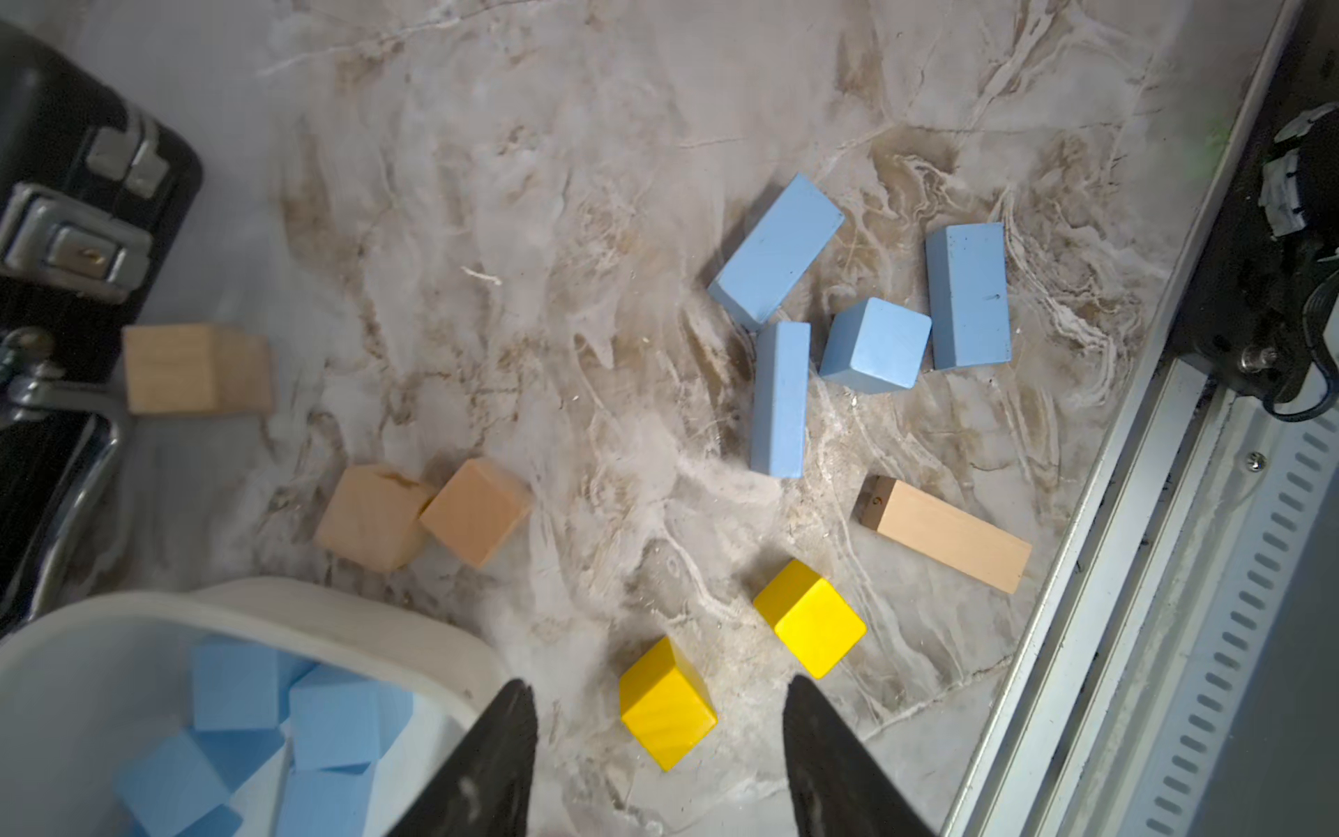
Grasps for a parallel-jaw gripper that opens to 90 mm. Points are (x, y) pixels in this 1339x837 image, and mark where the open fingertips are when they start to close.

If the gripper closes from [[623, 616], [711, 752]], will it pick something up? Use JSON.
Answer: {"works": true}

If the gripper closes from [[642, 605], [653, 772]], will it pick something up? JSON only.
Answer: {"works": true}

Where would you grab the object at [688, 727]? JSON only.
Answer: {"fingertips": [[618, 730], [710, 647]]}

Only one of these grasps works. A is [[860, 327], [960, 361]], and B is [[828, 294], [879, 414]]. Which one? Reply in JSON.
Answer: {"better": "B", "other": "finger_hits_object"}

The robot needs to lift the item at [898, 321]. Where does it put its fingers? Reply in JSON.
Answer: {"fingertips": [[826, 263], [897, 437]]}

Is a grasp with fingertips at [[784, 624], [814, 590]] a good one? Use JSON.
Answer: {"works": false, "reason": "too_narrow"}

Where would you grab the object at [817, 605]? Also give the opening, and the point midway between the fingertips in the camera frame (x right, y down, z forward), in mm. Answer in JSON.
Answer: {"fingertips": [[758, 649], [838, 565]], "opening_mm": 52, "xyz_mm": [63, 76, 217]}

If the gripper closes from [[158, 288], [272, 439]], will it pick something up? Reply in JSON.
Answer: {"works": false, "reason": "blocked"}

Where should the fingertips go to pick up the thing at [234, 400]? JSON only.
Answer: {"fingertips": [[178, 430], [254, 311]]}

